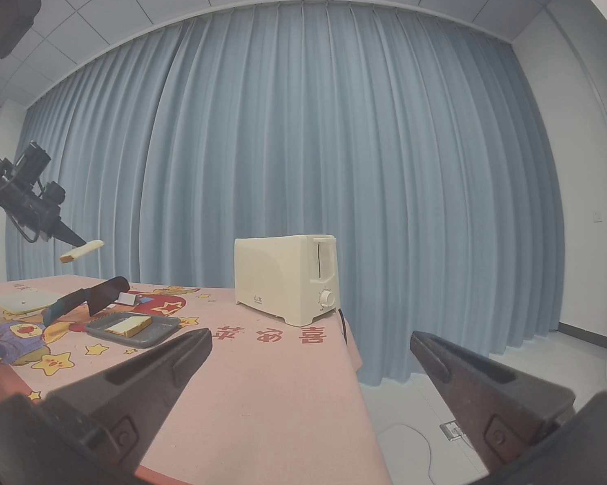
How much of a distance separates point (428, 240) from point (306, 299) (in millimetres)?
1040

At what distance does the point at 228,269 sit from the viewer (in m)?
1.16

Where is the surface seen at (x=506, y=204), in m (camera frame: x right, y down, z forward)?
(1.378, -0.243, 1.066)

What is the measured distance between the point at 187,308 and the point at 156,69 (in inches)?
75.42

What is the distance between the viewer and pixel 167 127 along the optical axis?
3.832ft

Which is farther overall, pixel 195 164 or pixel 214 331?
pixel 195 164

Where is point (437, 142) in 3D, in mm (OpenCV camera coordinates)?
(845, -625, 1105)

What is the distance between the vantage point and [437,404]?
847 mm

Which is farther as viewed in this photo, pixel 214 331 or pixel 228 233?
pixel 228 233

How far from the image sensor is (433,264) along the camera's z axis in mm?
1111

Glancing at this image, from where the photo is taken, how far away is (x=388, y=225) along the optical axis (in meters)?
1.13

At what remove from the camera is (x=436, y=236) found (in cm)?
111.0

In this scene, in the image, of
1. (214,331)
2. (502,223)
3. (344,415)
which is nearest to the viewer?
(344,415)

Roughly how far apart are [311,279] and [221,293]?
357mm

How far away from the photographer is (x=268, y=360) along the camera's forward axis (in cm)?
25.5

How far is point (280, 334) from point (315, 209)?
88.3cm

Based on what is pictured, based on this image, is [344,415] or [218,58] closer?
[344,415]

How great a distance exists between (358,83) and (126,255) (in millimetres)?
1901

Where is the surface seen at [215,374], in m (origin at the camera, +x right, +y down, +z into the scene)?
(-0.105, 0.157, 0.220)

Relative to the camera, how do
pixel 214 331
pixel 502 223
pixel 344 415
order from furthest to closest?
pixel 502 223
pixel 214 331
pixel 344 415

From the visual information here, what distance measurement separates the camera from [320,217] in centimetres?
115.3

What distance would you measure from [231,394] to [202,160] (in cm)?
127.2

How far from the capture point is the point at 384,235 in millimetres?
1132
